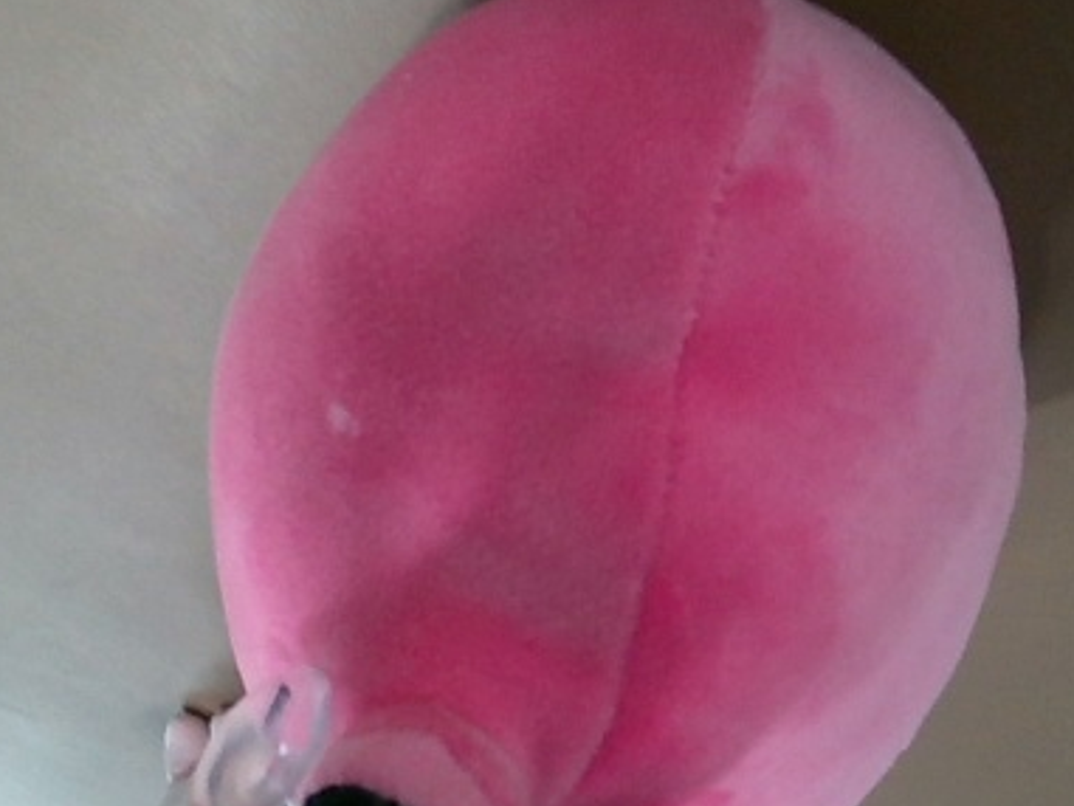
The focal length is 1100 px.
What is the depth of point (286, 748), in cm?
14.4
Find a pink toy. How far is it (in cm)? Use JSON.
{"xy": [613, 449], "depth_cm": 14.0}
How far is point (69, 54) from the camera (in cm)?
25.4
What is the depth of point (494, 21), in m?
0.158
